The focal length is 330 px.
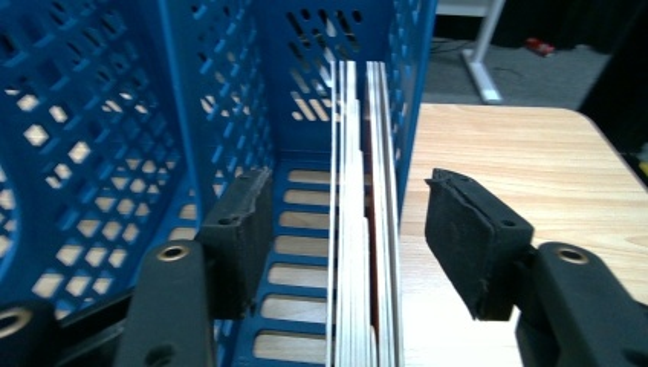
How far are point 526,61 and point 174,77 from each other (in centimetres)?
206.2

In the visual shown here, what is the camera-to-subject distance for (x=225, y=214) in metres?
0.080

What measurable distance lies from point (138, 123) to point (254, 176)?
0.551ft

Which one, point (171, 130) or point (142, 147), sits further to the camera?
point (171, 130)

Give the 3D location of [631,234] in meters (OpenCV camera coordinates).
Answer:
(0.243, 0.039, 0.259)

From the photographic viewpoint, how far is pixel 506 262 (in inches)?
3.02

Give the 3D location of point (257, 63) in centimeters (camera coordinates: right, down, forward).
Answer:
(-4.2, -7.8, 21.4)

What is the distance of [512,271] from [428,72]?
176.7cm

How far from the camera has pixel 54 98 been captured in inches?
6.23

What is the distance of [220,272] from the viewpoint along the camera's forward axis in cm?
7.7

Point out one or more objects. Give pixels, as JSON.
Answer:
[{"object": "rack wall", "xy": [405, 92]}]

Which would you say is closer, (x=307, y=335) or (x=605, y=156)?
(x=307, y=335)

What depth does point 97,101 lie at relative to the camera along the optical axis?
187mm

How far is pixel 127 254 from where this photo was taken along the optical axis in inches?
8.80

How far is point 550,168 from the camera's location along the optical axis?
0.307 m

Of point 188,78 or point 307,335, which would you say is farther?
point 307,335

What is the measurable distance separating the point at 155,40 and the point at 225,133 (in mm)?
119

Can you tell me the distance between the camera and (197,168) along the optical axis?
131 millimetres
